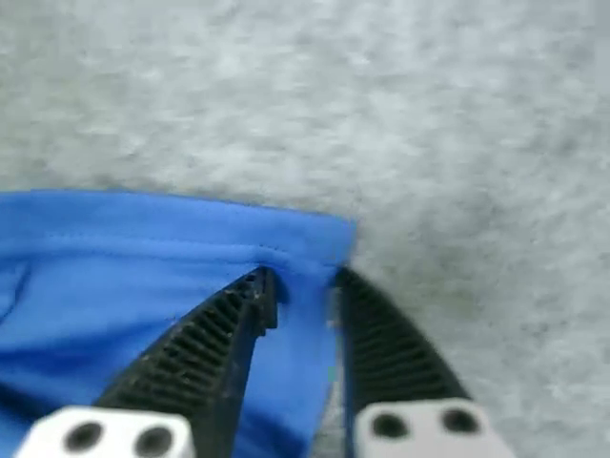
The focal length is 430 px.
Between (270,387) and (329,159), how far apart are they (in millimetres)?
79

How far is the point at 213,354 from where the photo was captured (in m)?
0.10

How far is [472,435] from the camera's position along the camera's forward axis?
7.3cm

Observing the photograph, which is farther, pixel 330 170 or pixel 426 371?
pixel 330 170

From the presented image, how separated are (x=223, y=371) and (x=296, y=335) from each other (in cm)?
5.2

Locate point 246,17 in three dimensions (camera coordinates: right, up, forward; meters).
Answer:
(-0.014, 0.056, 0.119)

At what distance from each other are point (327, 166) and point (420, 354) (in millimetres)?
61

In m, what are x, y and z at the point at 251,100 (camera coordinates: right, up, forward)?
(-0.014, 0.035, 0.126)

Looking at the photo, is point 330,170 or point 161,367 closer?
point 161,367

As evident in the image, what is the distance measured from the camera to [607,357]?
14.1 centimetres

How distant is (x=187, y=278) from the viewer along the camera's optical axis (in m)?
0.14

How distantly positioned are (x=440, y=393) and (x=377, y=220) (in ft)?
0.20

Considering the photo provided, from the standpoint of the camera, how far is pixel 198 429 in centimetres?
7.8

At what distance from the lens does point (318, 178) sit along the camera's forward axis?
13.2 cm

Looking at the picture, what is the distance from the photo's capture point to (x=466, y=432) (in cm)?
7.4

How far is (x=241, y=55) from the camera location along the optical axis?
0.401 feet

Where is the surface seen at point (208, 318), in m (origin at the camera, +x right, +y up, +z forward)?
(-0.023, -0.024, 0.109)

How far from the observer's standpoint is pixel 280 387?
148mm

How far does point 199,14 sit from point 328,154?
0.172 ft

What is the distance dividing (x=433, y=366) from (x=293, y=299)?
59 mm
